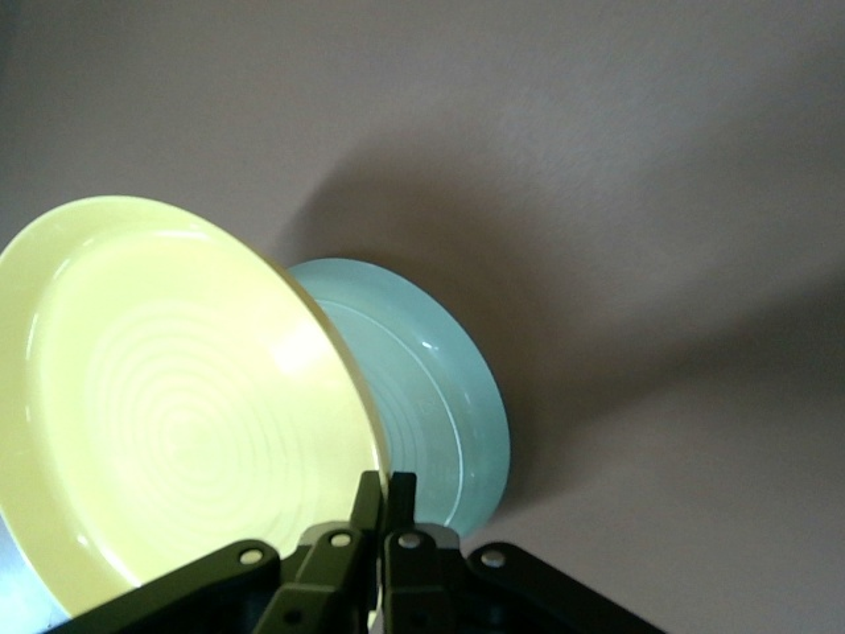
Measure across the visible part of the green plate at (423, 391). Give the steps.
True size ≈ 14.5 cm
Edge pixels: (360, 262), (490, 516)
Size in pixels = √((490 - 360)² + (516 - 262)²) = 285 px
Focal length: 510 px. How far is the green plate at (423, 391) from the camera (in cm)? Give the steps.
Distance from the camera = focal length · true size / size in pixels = 510 · 14.5 / 285 = 25.9 cm
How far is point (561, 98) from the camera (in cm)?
19.4
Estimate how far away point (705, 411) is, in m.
0.20
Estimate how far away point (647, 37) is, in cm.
17.5
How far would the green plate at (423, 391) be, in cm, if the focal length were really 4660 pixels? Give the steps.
Distance from the camera = focal length · true size / size in pixels = 4660 · 14.5 / 285 = 237.1 cm
